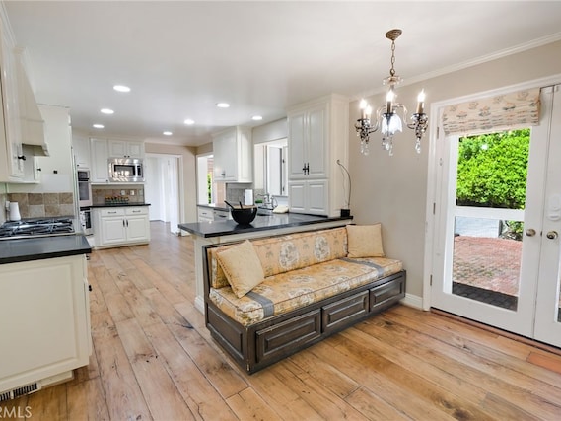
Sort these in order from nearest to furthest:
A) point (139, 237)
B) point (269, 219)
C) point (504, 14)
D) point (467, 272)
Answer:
point (504, 14), point (467, 272), point (269, 219), point (139, 237)

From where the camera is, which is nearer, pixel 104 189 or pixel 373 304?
pixel 373 304

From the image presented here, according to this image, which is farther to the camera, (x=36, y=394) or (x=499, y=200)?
(x=499, y=200)

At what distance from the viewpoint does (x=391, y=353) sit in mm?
2260

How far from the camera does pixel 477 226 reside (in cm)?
268

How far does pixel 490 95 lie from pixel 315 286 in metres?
2.25

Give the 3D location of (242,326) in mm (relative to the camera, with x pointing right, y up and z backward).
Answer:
(-265, -809, -2006)

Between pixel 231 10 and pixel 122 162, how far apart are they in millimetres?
5328

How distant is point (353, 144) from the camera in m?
3.59

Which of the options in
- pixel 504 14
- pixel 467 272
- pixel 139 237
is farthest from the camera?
pixel 139 237

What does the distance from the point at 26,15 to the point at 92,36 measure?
0.36 m

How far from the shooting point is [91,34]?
2.09 m

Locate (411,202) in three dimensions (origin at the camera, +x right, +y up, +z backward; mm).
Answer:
(1403, 84, -3043)

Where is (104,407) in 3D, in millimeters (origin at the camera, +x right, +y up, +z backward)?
(-1060, -1187, -1754)

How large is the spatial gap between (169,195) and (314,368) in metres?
7.54

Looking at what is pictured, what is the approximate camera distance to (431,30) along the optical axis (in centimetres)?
201

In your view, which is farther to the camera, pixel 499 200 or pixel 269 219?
pixel 269 219

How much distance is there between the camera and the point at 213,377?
2.02 m

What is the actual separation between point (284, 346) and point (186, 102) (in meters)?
3.15

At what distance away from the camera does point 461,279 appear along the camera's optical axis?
281 centimetres

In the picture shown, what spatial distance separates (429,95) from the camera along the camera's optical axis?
2844 mm

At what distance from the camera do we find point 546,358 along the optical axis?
2143 millimetres

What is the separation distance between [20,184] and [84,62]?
6.73 ft
